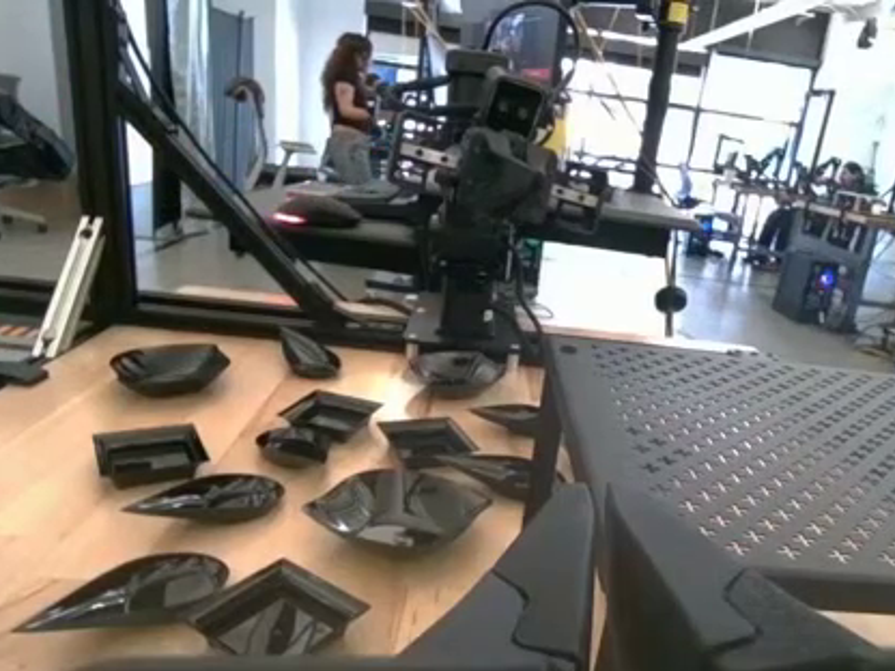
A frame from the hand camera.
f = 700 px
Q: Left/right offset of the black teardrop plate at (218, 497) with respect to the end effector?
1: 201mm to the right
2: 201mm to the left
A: 2
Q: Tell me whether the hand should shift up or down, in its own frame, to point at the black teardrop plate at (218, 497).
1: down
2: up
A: 1
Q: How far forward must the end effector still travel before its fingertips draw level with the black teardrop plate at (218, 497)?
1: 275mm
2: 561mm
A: 1
